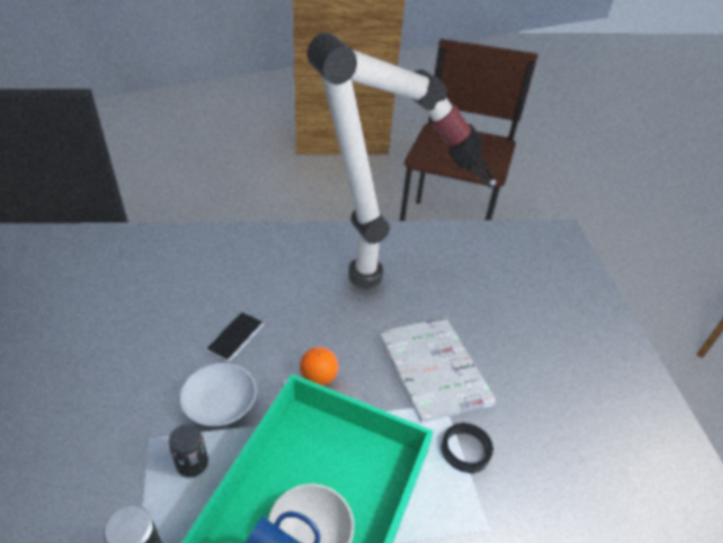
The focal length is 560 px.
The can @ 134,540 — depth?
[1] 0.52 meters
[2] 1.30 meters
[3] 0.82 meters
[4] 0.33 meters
3
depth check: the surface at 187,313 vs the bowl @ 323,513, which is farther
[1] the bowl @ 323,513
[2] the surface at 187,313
2
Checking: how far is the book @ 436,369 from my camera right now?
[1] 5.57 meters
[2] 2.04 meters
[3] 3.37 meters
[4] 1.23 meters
4
